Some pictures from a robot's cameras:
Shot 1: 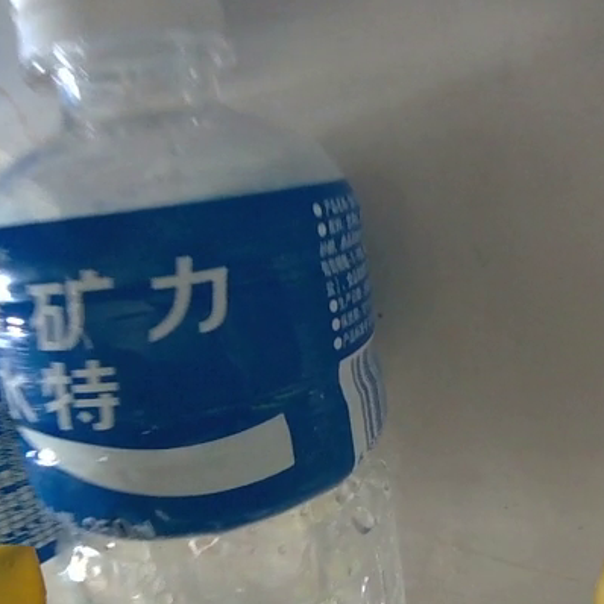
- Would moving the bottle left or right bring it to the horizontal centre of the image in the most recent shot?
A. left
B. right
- B
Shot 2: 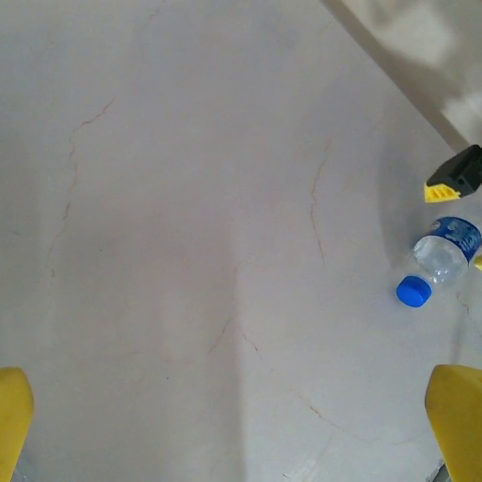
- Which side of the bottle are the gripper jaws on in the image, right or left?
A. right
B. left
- B
